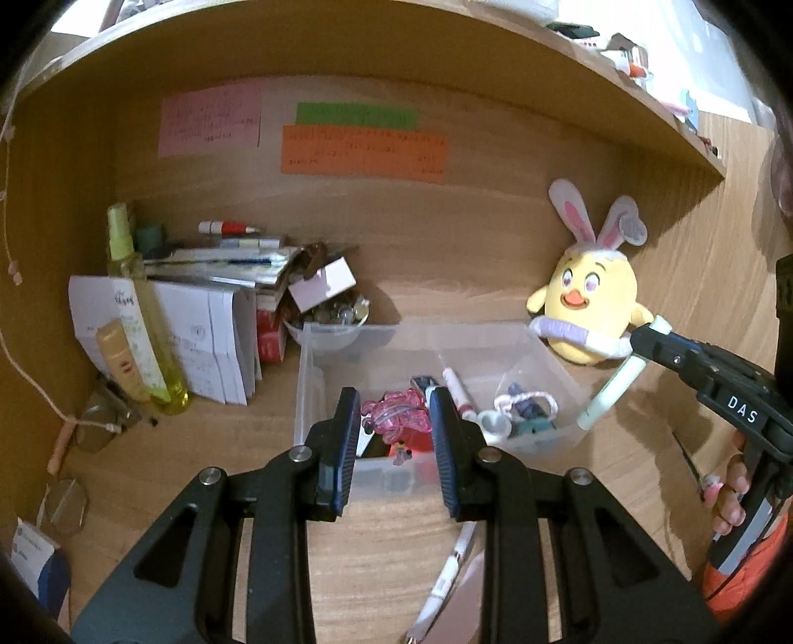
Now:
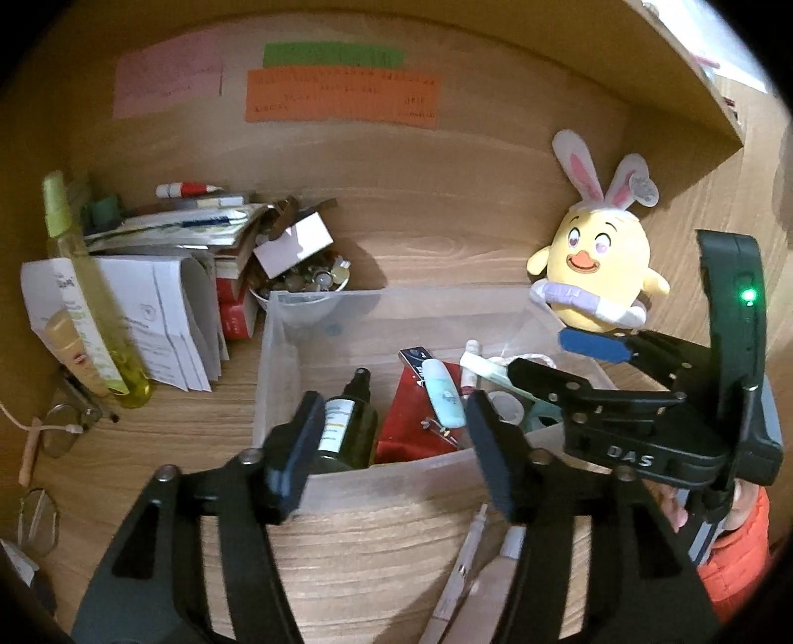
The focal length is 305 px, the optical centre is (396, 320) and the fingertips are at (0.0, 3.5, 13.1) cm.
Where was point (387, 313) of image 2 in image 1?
[401, 345]
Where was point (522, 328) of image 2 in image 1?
[519, 360]
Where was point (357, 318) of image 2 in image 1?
[375, 349]
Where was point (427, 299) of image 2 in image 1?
[436, 333]
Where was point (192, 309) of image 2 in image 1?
[238, 333]
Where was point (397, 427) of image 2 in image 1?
[407, 438]
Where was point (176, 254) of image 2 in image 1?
[227, 287]
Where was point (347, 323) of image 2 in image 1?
[366, 352]
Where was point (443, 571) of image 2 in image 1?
[441, 557]
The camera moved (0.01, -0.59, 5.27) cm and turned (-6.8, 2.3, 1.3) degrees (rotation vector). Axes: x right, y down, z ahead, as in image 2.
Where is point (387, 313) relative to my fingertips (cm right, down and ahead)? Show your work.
In image 1: (401, 345)
Lens distortion: small
Without the rotation = (401, 345) rotated by (6.8, -2.3, -1.3) degrees = (389, 309)
Shift in y = 309 − 313 = -4 px, too small to triangulate
Depth ≈ 27.3 cm
Right of the camera = (x − centre x) × depth ÷ focal length = (387 − 396) × 27.3 ÷ 305 = -0.8 cm
Down from the camera = (y − centre y) × depth ÷ focal length = (313 − 320) × 27.3 ÷ 305 = -0.6 cm
Offset = (right, down, depth) − fingertips = (-0.8, -0.6, 27.3) − (0.0, 3.5, 13.1) = (-0.8, -4.1, 14.2) cm
Would the fingertips close on that exact spot? no
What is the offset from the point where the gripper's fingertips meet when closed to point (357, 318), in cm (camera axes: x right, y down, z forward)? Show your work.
In image 1: (375, 349)
Lens distortion: small
Without the rotation = (375, 349) rotated by (6.8, -2.3, -1.3) degrees = (363, 313)
Shift in x = 363 − 357 = 6 px, too small to triangulate
Depth ≈ 26.9 cm
Right of the camera = (x − centre x) × depth ÷ focal length = (357 − 396) × 26.9 ÷ 305 = -3.4 cm
Down from the camera = (y − centre y) × depth ÷ focal length = (318 − 320) × 26.9 ÷ 305 = -0.2 cm
Offset = (right, down, depth) − fingertips = (-3.4, -0.2, 26.9) − (0.0, 3.5, 13.1) = (-3.4, -3.7, 13.8) cm
Would the fingertips close on that exact spot? no
